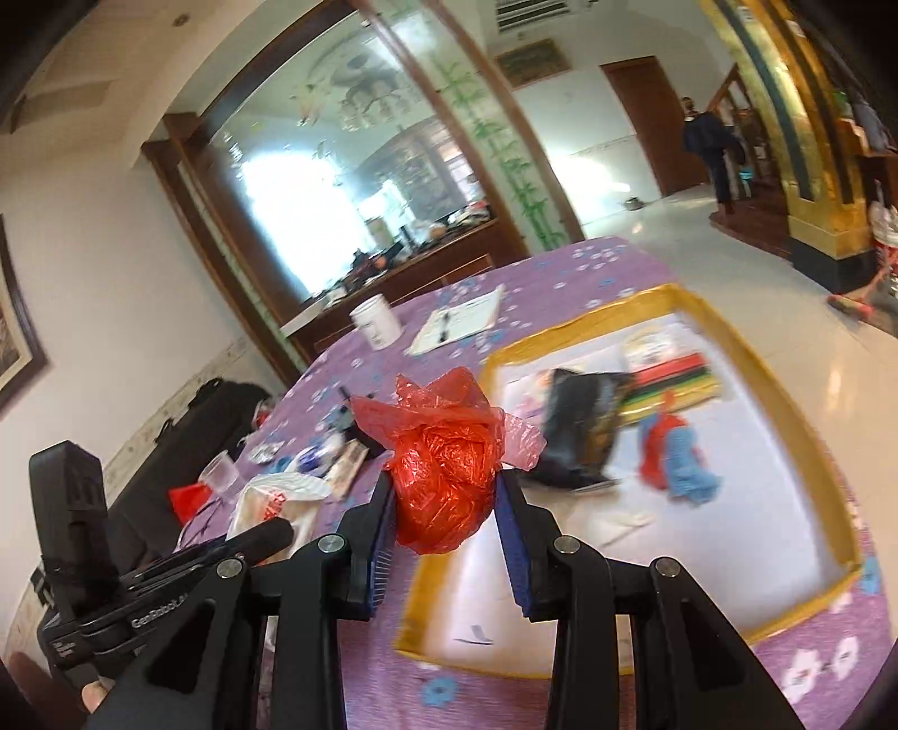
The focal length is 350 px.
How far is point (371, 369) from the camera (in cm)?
71.0
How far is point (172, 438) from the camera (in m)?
1.240
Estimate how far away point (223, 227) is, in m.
1.438
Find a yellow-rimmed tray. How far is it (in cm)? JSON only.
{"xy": [441, 629], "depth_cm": 17.7}
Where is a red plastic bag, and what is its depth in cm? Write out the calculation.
Pixel: (444, 432)
Opposite edges: (420, 387), (471, 534)
Apparent size = sqrt((471 - 420)^2 + (534 - 387)^2) = 156 px
Actual size ≈ 5.9 cm
Depth = focal length * actual size / apparent size = 350 * 5.9 / 156 = 13.2 cm
